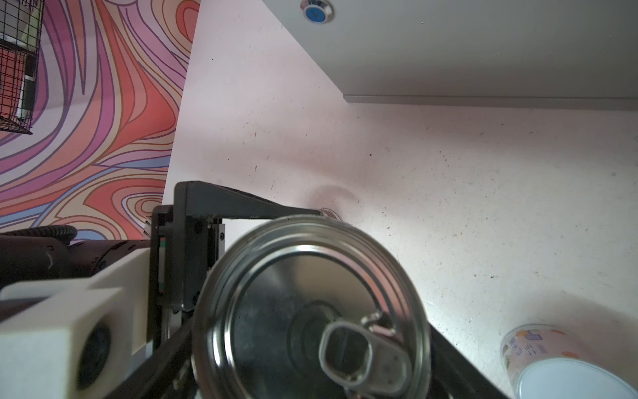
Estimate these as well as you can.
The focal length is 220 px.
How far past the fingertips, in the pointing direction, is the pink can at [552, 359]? 0.040 m
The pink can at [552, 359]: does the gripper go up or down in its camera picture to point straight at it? Down
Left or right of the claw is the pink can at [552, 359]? Right
